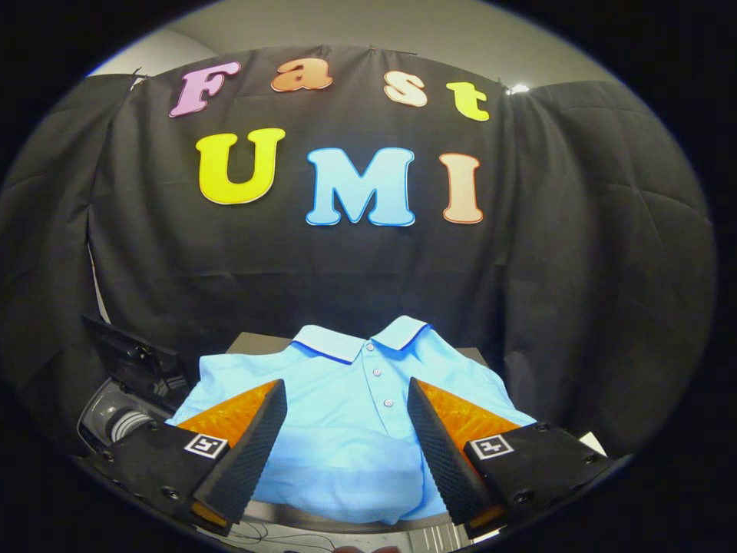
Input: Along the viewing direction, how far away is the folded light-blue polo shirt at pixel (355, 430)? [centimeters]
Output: 17.9 centimeters
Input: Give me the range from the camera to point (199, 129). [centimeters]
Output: 61.1 centimeters
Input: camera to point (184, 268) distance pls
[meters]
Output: 0.727 meters
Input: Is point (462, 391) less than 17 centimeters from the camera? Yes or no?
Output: no
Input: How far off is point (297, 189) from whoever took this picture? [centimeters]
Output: 76.6 centimeters
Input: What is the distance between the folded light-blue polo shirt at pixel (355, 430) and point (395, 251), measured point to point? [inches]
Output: 27.7 inches
